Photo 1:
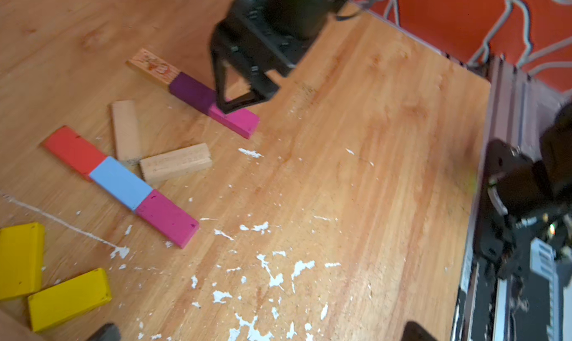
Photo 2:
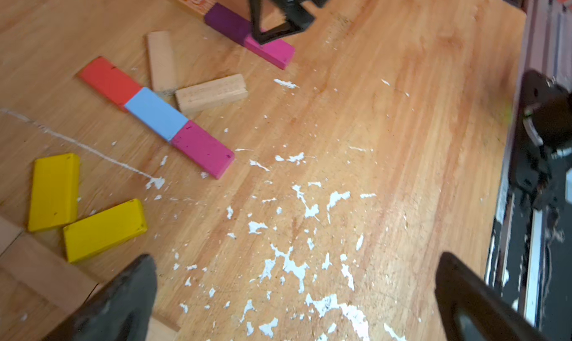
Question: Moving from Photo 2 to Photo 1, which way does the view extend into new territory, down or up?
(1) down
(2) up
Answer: 2

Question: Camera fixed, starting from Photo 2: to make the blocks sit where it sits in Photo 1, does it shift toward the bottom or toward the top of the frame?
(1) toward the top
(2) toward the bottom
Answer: 2

